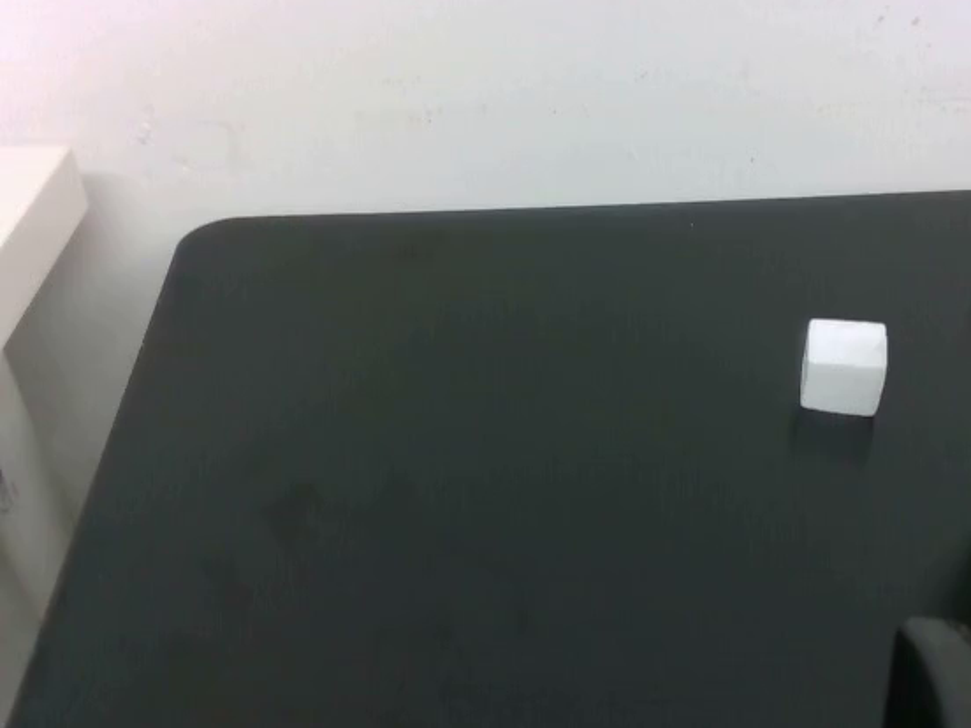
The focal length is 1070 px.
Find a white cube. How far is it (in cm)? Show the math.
Pixel: (846, 352)
Edges: (840, 412), (848, 320)
Size in the image = √((848 - 840)² + (412 - 320)²) = 92 px
Real size ≈ 4.1 cm
Depth = focal length × real size / size in the image = 1070 × 4.1 / 92 = 47.7 cm
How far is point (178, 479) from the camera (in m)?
0.435
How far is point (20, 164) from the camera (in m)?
0.524
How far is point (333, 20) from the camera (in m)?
0.543
